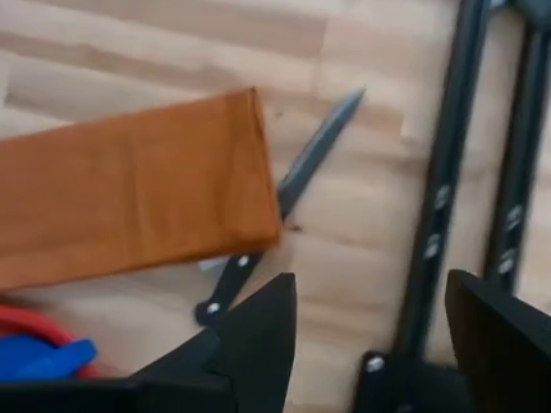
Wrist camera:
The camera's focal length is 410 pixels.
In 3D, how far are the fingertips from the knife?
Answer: 21.0 cm.
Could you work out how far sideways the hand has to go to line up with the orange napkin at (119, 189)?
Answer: Left by 16.8 cm.
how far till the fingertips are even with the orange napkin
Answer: 19.7 cm.
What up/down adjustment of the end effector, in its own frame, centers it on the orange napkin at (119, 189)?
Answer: Down by 3.3 cm.
